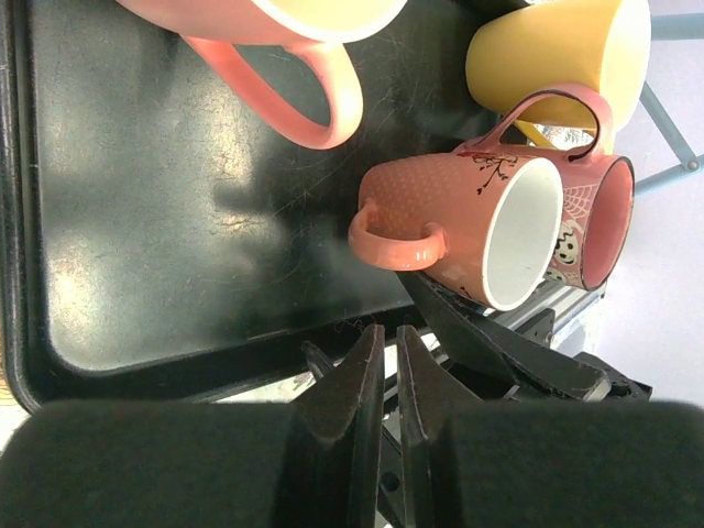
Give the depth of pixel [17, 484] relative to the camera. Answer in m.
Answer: Depth: 0.033 metres.
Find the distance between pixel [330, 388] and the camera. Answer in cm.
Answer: 9.2 centimetres.
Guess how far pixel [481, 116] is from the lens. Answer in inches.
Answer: About 14.2 inches from the camera.
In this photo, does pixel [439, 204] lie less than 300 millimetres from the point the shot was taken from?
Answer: Yes.
